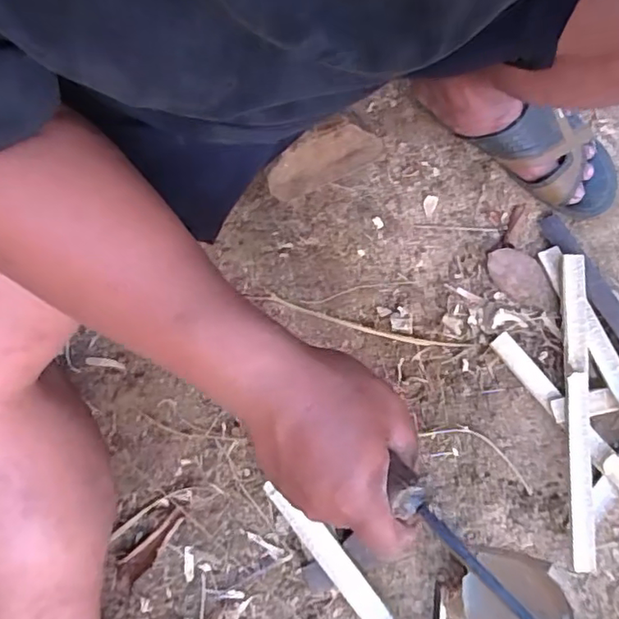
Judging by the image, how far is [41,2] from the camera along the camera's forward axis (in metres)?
0.212

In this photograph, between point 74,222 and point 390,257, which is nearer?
point 74,222

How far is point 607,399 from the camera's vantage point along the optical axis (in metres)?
0.584

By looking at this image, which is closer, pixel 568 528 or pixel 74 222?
pixel 74 222

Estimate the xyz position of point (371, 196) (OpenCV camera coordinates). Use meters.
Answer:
(0.076, -0.137, 0.673)

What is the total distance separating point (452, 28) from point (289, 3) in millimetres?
84

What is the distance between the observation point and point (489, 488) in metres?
0.609

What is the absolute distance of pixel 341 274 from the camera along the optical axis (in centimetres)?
65.7

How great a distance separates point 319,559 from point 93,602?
204 mm

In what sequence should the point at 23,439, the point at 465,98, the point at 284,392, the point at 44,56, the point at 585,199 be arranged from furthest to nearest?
the point at 585,199
the point at 465,98
the point at 23,439
the point at 284,392
the point at 44,56

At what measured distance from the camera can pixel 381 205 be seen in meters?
0.669

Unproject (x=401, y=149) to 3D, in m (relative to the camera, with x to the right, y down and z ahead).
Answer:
(0.115, -0.199, 0.678)

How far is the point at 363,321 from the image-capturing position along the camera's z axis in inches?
25.49

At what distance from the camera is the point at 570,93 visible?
39.0 cm

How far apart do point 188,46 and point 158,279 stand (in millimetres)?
122

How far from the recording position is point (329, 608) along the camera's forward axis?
2.000 ft

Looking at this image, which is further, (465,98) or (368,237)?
(368,237)

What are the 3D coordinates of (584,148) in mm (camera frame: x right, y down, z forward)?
(319, -187, 619)

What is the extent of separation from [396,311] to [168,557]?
1.161 feet

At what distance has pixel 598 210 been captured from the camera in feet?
2.048

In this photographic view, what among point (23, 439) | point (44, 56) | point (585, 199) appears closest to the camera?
point (44, 56)

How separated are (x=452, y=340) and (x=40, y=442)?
0.414 m

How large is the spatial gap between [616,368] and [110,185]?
52.5 centimetres
